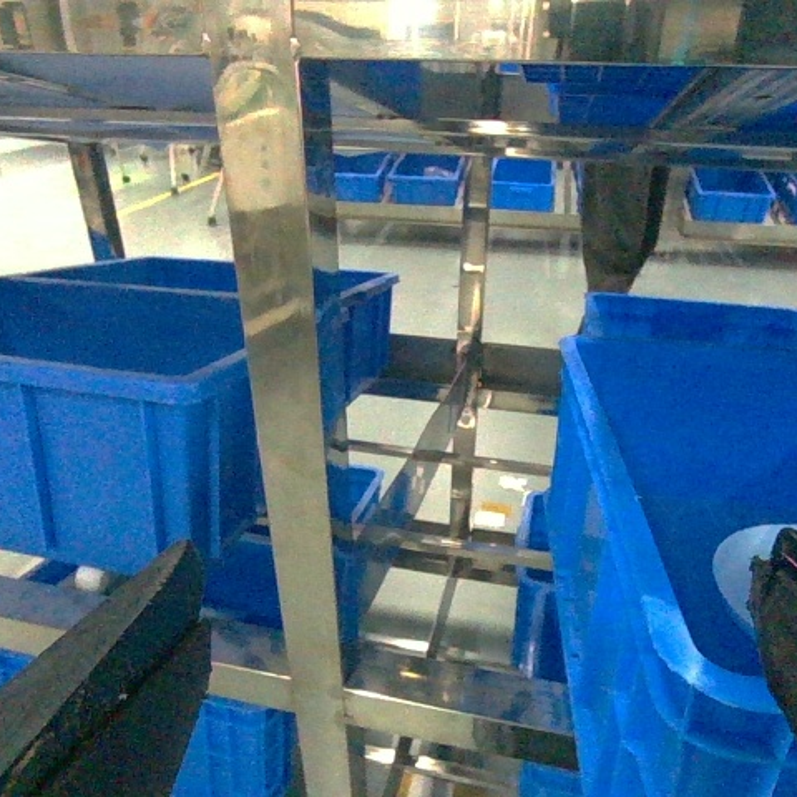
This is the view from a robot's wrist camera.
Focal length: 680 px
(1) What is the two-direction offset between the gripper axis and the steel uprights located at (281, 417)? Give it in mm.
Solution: The gripper should go 81 millimetres left and 106 millimetres down.
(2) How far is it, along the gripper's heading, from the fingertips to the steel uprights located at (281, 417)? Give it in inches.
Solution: 8.7 inches along the approach axis.
